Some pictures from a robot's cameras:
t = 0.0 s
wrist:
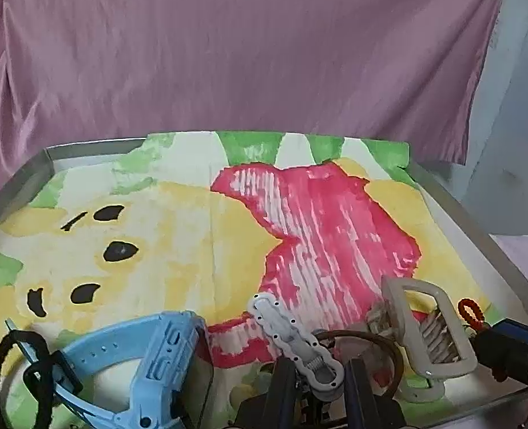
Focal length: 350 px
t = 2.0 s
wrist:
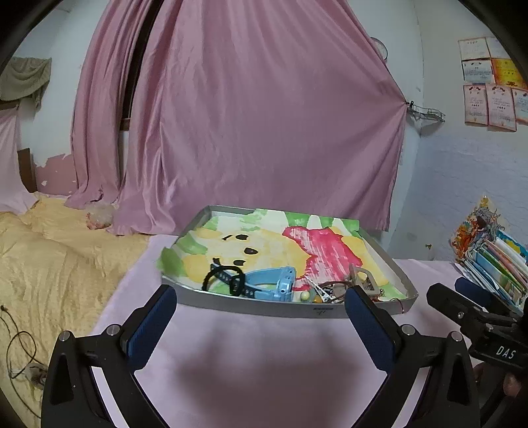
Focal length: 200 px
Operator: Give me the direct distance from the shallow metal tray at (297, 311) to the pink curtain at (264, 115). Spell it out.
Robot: ninety-five centimetres
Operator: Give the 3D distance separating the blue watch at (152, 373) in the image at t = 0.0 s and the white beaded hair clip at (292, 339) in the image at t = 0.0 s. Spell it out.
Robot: six centimetres
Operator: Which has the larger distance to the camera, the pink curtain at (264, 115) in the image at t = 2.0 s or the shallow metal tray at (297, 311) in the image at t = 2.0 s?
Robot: the pink curtain
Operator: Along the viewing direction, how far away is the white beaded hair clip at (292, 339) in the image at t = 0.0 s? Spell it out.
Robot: thirteen centimetres
